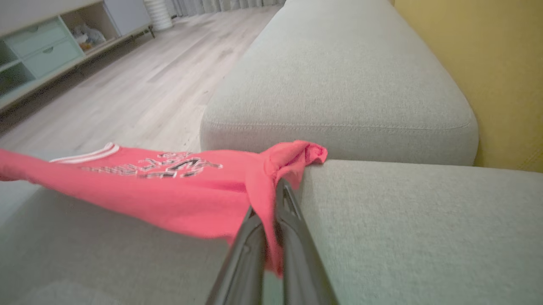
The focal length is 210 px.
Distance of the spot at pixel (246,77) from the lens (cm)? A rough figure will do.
Close to 50 cm.

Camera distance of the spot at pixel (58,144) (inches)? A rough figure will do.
44 in from the camera.

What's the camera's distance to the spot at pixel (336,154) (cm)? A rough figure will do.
Approximately 39 cm.

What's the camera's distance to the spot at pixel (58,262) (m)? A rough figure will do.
Roughly 0.20 m.

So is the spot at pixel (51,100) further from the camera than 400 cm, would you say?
no

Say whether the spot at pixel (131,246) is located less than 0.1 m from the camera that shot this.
no

